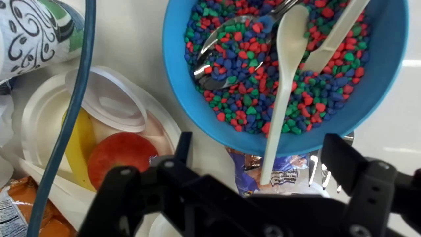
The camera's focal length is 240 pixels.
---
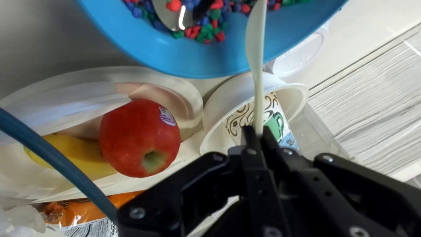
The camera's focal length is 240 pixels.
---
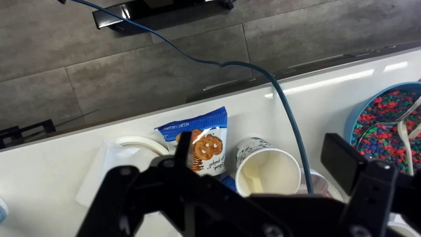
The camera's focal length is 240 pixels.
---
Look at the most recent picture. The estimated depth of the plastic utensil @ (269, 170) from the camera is 36.9 cm.
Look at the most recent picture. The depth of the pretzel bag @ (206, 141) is 37.8 cm.
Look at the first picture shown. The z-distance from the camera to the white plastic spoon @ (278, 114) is 19.8 cm.
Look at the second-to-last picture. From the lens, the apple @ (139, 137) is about 20.9 cm away.
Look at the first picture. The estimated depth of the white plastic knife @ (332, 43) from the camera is 18.7 cm.
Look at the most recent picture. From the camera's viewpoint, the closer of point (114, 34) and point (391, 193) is point (391, 193).
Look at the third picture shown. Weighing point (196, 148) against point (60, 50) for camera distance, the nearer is point (196, 148).
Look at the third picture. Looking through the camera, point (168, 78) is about 136.8 cm away.
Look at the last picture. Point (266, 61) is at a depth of 135.9 cm.
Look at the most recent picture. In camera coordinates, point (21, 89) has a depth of 135.6 cm.
